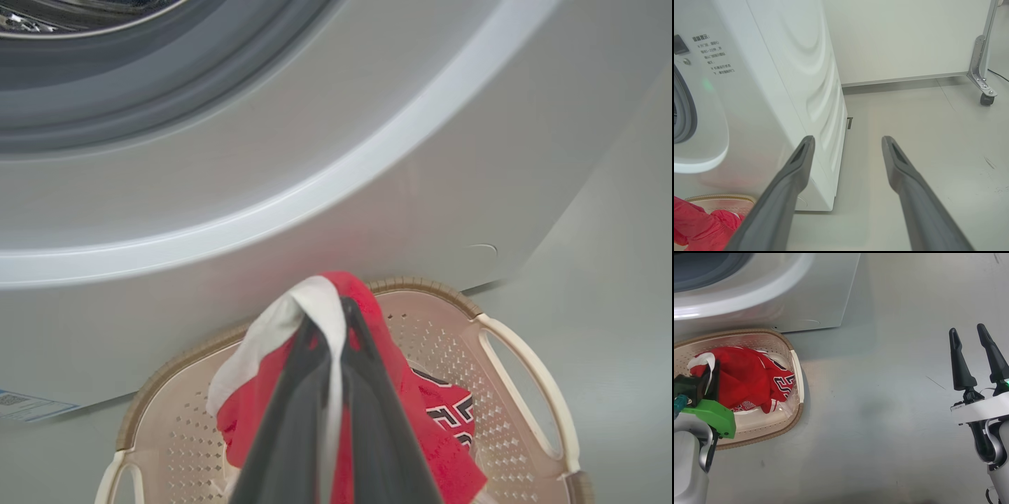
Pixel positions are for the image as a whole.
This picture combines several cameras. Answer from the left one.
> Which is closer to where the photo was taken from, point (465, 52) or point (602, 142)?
point (465, 52)
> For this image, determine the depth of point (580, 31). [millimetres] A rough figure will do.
134 millimetres
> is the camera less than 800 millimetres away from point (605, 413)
yes
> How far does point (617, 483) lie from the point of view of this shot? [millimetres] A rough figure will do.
329 millimetres
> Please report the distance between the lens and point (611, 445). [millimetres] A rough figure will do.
349 millimetres
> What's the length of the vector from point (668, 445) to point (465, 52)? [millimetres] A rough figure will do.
493 millimetres
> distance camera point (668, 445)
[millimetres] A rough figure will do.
358 millimetres
